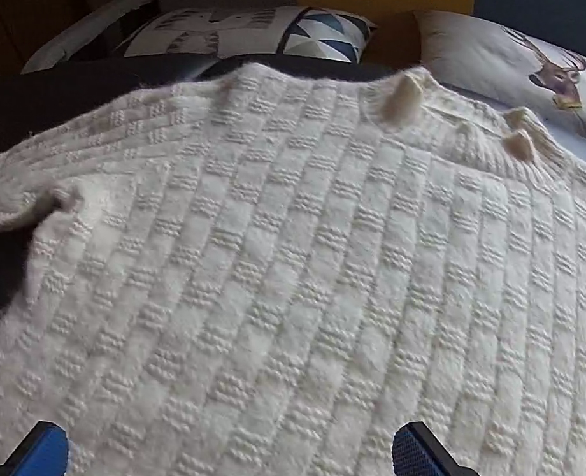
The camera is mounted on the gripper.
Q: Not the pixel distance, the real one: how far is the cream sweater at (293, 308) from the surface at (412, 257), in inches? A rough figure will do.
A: It's about 3 inches.
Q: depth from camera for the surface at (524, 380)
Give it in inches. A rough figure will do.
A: Close to 6 inches.
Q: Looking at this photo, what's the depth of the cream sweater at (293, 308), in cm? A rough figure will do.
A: 18 centimeters.
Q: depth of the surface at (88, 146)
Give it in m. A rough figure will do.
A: Approximately 0.27 meters.
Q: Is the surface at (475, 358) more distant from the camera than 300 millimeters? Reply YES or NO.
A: NO
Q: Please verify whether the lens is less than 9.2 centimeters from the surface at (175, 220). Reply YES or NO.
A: NO
